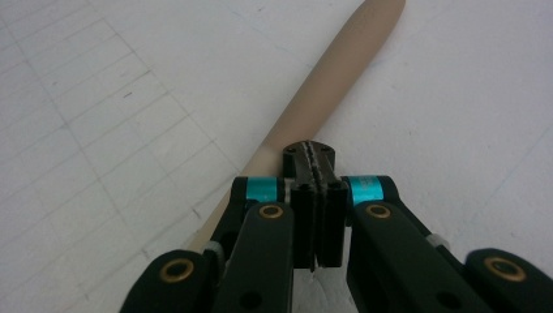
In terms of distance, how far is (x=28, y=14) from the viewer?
0.175 m

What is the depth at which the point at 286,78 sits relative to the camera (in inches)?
5.48

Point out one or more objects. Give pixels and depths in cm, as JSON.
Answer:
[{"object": "handle", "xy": [339, 78], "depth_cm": 11.1}]

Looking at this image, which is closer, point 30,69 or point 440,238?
point 440,238

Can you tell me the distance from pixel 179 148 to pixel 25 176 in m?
0.069

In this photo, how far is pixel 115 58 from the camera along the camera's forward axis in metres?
0.154

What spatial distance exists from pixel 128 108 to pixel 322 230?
0.113 m

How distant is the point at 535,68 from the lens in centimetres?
13.1

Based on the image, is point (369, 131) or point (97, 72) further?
point (97, 72)

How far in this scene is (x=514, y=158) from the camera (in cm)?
11.3

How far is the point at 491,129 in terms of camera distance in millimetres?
119

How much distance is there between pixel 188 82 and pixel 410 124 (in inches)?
4.21

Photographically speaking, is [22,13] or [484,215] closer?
[484,215]

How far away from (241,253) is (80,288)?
85mm

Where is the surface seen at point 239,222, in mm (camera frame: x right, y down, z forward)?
(-10, 18, 76)

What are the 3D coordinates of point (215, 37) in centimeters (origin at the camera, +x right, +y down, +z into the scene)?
(-3.3, -6.6, 15.5)

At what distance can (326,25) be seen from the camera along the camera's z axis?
153 millimetres

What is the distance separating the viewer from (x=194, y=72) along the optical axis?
0.145 metres
